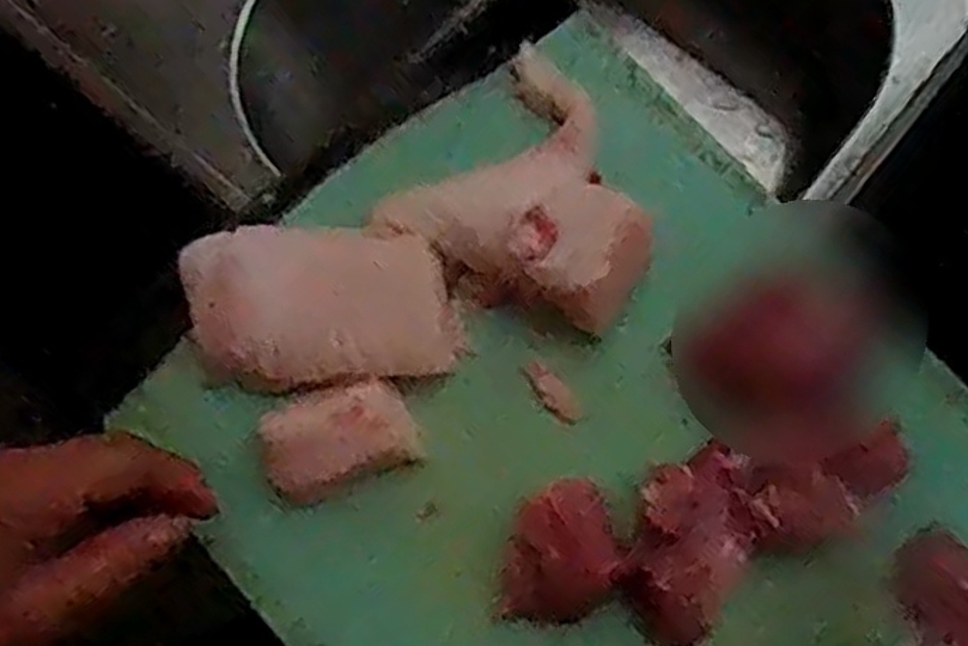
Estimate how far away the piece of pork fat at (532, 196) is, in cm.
43.2
